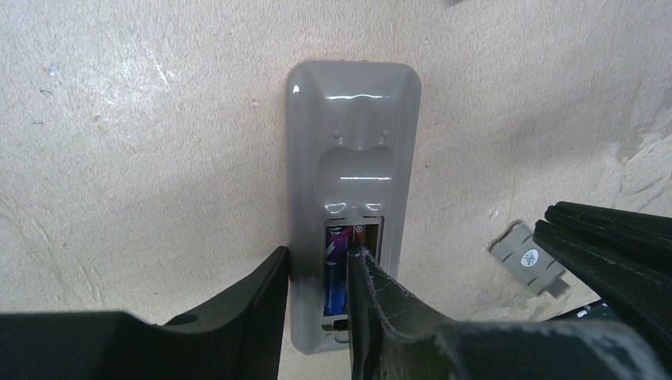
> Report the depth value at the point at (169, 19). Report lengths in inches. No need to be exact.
4 in
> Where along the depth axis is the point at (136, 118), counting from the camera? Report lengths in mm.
120 mm
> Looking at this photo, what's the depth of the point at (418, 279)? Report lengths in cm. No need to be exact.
18 cm
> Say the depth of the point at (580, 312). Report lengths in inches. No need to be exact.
9 in
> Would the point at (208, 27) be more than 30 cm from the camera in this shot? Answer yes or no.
no
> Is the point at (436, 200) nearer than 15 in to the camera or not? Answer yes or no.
yes
